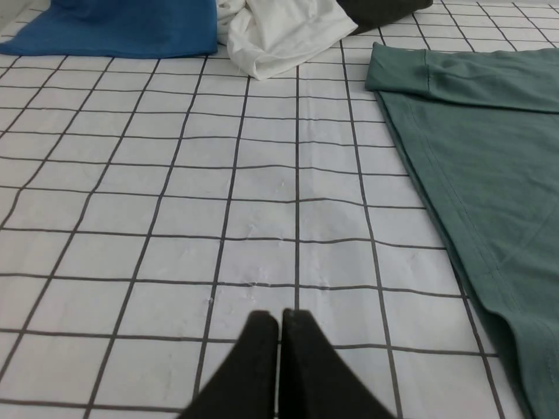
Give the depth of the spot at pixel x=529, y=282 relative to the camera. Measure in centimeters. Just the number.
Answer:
31.1
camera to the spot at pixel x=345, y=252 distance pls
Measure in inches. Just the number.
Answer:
12.9
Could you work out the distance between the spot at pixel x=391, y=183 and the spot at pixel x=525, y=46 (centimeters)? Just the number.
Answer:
33.2
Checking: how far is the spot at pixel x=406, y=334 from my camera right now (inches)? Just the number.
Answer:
11.0
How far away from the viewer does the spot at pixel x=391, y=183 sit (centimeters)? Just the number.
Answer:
38.7
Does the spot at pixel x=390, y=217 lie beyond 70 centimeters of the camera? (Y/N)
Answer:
N
